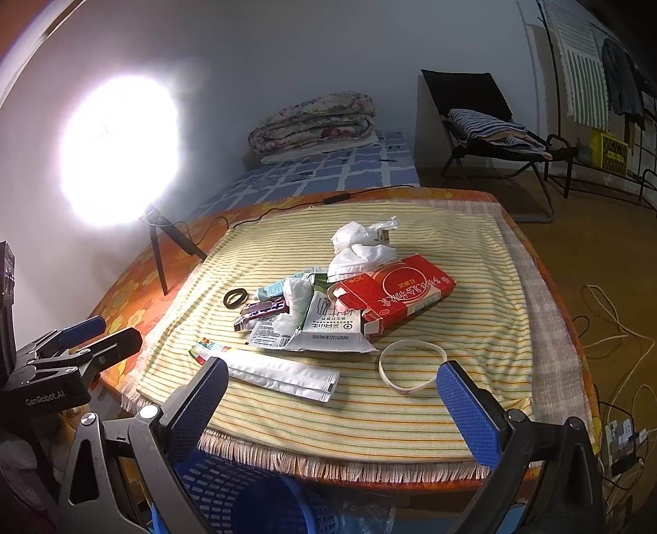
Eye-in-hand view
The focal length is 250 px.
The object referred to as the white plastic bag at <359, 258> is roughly 9.2 cm long.
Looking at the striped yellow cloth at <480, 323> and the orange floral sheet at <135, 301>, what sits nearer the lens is the striped yellow cloth.
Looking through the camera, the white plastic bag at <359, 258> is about 33.0 cm away.
